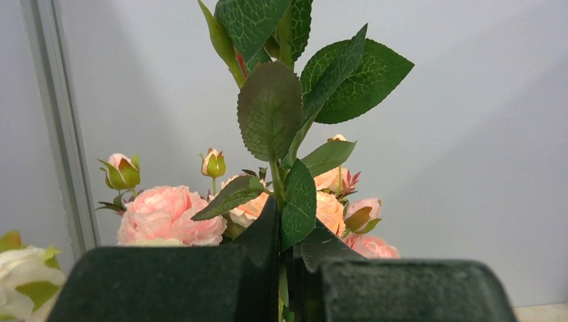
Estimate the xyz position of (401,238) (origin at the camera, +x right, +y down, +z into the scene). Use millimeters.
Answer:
(245, 168, 627)

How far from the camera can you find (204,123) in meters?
0.491

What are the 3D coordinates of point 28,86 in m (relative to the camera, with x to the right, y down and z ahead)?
(-0.353, -0.100, 0.388)

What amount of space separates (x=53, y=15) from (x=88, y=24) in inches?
1.56

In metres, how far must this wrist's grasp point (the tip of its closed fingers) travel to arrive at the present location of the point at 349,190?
0.225

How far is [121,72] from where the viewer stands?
1.464 feet

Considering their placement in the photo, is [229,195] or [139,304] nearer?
[139,304]

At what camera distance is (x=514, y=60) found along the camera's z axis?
542 mm

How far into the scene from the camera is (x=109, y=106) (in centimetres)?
45.8

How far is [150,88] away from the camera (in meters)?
0.460

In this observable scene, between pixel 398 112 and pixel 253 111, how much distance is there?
1.676ft

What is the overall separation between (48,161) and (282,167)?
46.4cm

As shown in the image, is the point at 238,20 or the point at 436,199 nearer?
the point at 238,20

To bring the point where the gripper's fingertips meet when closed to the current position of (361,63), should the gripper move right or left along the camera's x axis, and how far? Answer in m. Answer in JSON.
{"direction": "right", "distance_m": 0.025}

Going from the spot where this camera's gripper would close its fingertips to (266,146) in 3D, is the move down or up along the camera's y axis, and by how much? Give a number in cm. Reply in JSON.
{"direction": "up", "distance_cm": 2.4}

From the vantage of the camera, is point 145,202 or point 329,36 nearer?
point 145,202

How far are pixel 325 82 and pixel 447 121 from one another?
1.802 ft

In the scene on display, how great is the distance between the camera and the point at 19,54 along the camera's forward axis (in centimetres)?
37.6

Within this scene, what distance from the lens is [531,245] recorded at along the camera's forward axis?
69.7 cm

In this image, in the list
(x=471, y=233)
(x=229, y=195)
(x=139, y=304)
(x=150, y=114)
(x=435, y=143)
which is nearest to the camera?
(x=139, y=304)

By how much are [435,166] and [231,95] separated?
0.425m

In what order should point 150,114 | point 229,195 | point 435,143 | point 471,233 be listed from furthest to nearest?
1. point 471,233
2. point 435,143
3. point 150,114
4. point 229,195

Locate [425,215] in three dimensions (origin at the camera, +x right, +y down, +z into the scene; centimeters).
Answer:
(29.4, 11.7, 61.9)

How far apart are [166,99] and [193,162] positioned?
0.370 ft

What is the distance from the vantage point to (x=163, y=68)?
17.90 inches

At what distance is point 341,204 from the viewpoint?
33.6 centimetres

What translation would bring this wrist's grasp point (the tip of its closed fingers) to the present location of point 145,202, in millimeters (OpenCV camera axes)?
(-113, 13, 77)
